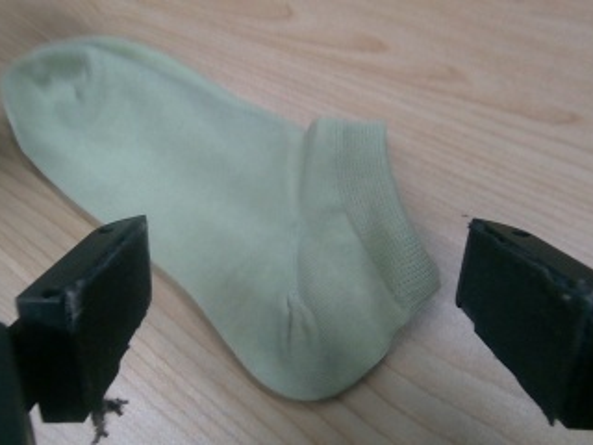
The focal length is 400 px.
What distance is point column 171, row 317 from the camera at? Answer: approximately 14.4cm
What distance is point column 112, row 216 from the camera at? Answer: approximately 15.6cm
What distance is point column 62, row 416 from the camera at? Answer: approximately 6.6cm
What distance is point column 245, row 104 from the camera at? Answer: approximately 18.0cm
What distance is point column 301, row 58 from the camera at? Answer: approximately 19.0cm
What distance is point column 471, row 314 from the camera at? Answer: approximately 9.7cm
